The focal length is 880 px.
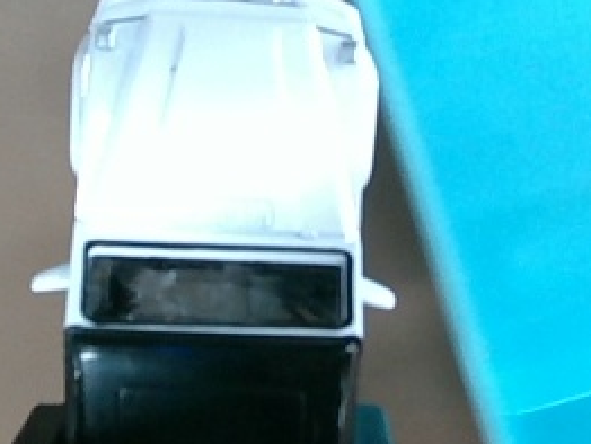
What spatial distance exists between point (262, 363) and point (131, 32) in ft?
0.20

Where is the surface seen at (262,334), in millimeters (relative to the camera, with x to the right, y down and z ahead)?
(-5, 16, 132)

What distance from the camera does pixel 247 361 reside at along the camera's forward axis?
132 millimetres

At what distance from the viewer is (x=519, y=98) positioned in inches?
14.99

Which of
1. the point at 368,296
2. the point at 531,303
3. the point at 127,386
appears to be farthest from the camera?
the point at 531,303

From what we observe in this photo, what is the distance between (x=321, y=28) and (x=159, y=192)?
41mm

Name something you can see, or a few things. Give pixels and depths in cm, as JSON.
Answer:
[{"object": "jeep toy", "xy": [217, 147], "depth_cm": 13.6}]

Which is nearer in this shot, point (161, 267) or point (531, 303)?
point (161, 267)

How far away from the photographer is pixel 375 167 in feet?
1.28

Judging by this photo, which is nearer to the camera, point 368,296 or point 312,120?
point 312,120

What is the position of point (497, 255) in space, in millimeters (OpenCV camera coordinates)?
(93, 15, 409)

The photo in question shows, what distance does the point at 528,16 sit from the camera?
14.44 inches

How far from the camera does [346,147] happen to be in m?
0.15

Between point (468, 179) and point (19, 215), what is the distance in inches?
8.05

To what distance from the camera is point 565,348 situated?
428 mm

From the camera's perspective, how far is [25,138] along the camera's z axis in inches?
15.07

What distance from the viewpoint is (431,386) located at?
43.4 centimetres

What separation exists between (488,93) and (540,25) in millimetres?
36
